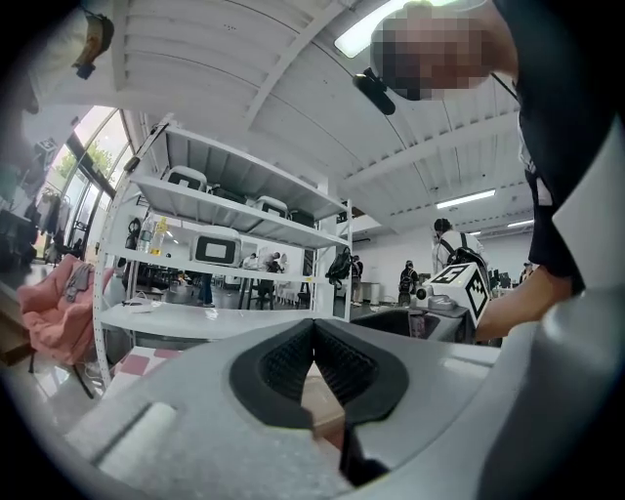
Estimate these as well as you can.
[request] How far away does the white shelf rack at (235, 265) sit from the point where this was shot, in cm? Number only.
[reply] 89.7
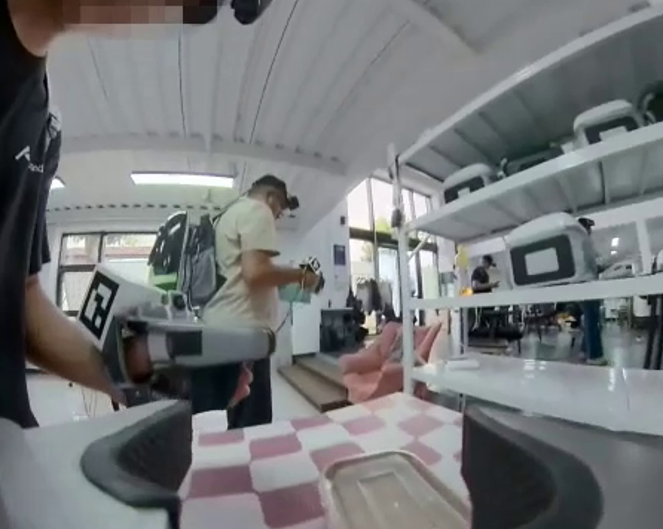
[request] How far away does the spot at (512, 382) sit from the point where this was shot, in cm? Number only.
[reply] 76.7
